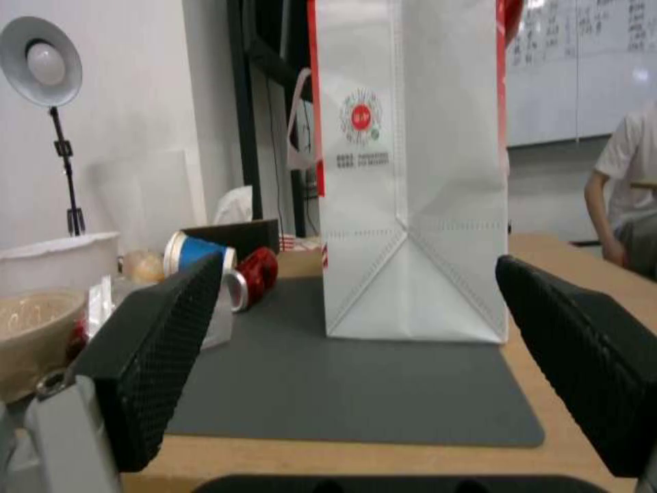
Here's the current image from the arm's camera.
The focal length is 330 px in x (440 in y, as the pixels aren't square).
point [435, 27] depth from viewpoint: 0.31 m
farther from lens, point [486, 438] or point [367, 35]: point [367, 35]
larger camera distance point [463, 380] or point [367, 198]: point [367, 198]
